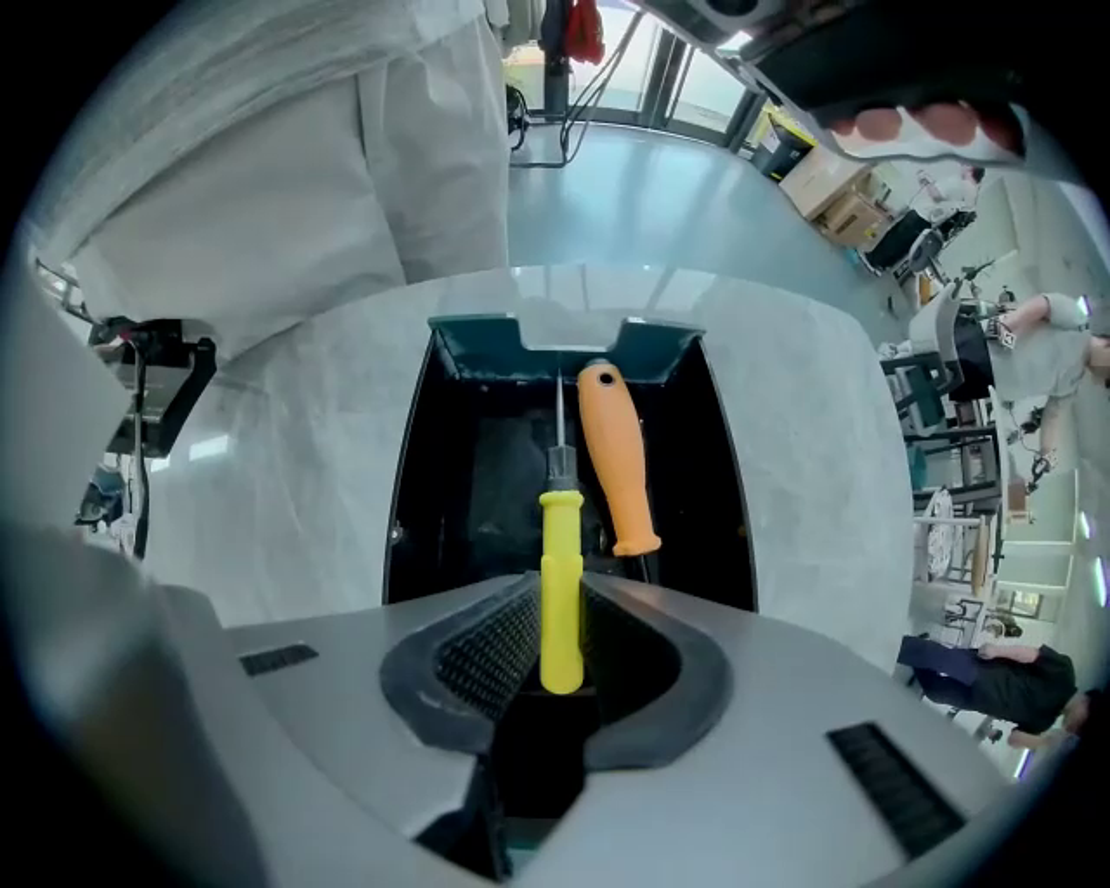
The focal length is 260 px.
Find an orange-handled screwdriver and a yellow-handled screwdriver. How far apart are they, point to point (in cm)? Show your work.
Orange-handled screwdriver: at (611, 424), depth ~ 12.1 cm
Yellow-handled screwdriver: at (561, 566), depth ~ 11.1 cm
Gap across the image ~ 6.9 cm
Depth gap = 12.1 - 11.1 = 1.0 cm
Total distance = sqrt(gap across the image**2 + depth gap**2) = sqrt(6.9**2 + 1.0**2) = 7.0 cm
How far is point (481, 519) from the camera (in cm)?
13.7
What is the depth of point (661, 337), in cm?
11.5
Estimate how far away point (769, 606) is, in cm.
14.5
